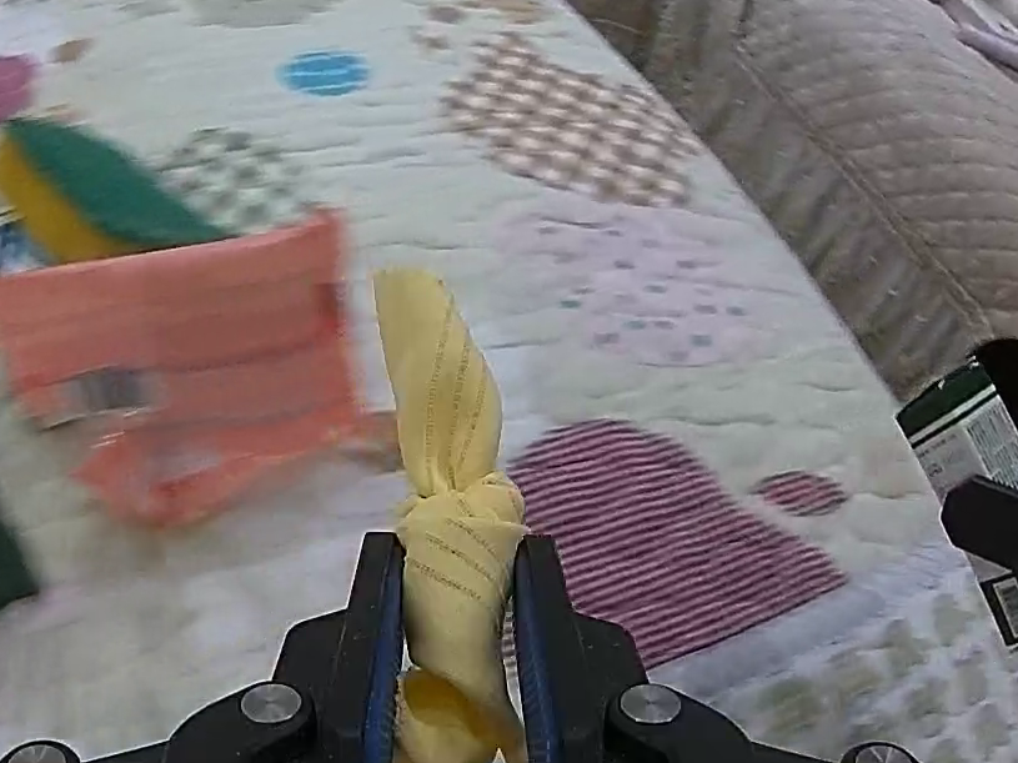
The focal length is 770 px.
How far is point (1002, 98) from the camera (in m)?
0.720
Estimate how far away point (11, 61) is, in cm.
33.0
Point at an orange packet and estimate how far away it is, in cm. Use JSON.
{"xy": [180, 360], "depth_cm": 19.4}
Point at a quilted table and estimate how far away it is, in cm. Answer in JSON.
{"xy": [592, 185], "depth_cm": 32.6}
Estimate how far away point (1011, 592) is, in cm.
14.8
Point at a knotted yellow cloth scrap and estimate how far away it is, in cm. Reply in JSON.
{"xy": [449, 460], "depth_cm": 12.5}
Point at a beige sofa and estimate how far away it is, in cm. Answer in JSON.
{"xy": [842, 85], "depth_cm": 84.0}
